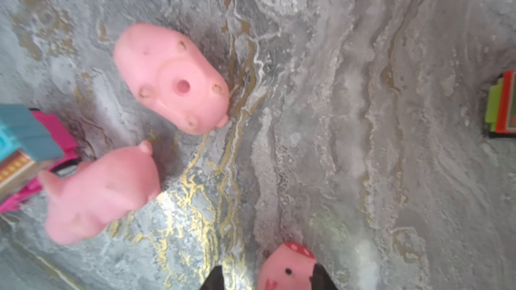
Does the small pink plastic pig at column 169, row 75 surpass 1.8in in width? no
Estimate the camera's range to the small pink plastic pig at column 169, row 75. The camera is separated from the small pink plastic pig at column 169, row 75 by 8.8cm.
